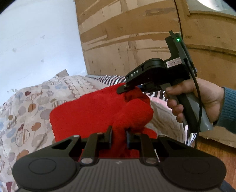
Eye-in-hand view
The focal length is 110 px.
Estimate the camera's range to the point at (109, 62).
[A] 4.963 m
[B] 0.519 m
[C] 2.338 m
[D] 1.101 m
D
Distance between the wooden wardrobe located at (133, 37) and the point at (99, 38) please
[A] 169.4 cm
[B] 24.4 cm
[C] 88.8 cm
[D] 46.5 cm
D
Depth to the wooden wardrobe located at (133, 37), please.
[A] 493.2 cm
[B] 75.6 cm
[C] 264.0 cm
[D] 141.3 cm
B
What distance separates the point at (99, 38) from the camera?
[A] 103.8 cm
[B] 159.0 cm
A
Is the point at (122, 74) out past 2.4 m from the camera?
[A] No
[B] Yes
A
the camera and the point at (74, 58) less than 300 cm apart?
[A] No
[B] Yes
B
